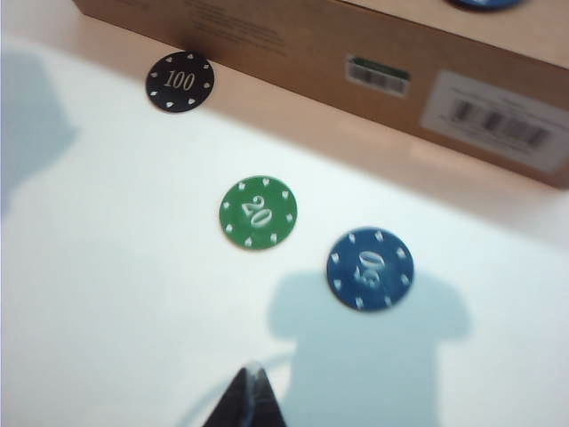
- If the goal is to move the gripper away from the black chip, is the correct sideways direction left or right?
= right
- In this photo, is the gripper on the left or the right side of the box at column 468, row 80?
= left
- Is the black chip supposed to come closer to the camera or go farther from the camera to get to the box at column 468, row 80?
= closer
